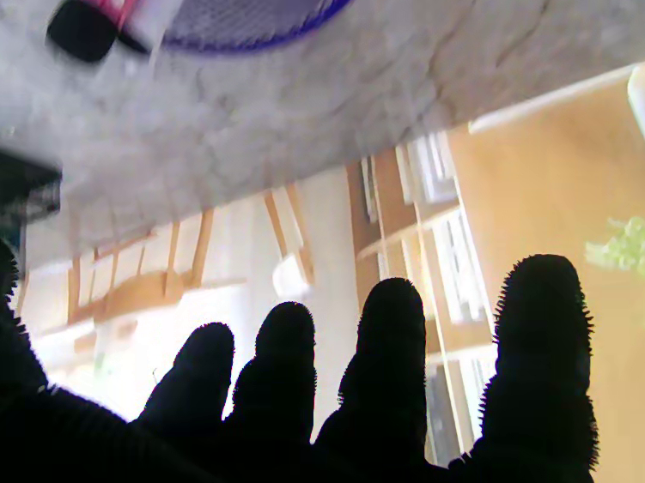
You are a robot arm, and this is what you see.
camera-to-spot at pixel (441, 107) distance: 44.3 cm
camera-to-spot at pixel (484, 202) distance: 45.5 cm
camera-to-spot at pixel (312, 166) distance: 51.6 cm
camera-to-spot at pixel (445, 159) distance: 48.8 cm
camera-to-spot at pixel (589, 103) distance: 44.9 cm
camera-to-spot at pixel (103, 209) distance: 53.0 cm
